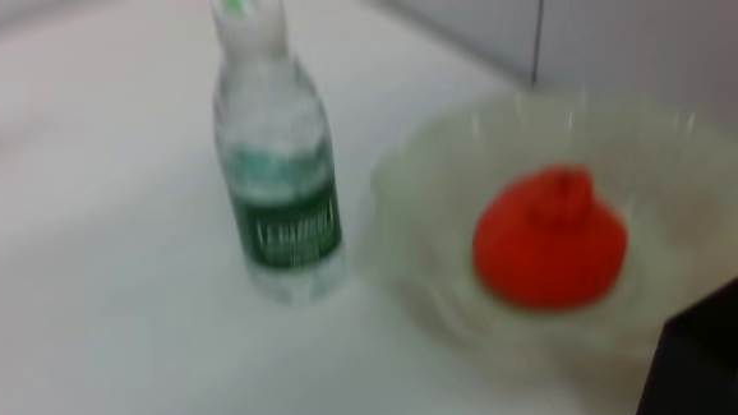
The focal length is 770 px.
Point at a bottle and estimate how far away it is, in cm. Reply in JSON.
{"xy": [273, 146], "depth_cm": 37.2}
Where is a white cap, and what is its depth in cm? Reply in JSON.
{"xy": [250, 26], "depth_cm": 34.1}
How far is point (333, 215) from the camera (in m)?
0.42
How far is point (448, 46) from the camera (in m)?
0.64
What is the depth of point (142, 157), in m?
0.57
